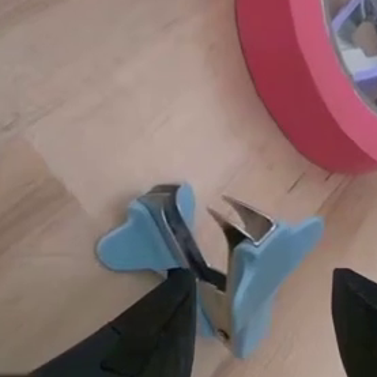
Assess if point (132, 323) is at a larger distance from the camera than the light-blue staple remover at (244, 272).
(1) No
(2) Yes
(1)

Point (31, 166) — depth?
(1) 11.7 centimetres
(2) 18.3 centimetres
(1)

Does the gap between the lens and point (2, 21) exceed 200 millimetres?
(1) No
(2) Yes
(1)

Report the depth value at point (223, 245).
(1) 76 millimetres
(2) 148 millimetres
(2)

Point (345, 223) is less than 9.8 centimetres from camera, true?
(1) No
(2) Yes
(1)

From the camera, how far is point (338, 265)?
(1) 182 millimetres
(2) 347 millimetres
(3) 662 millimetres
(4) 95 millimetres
(1)

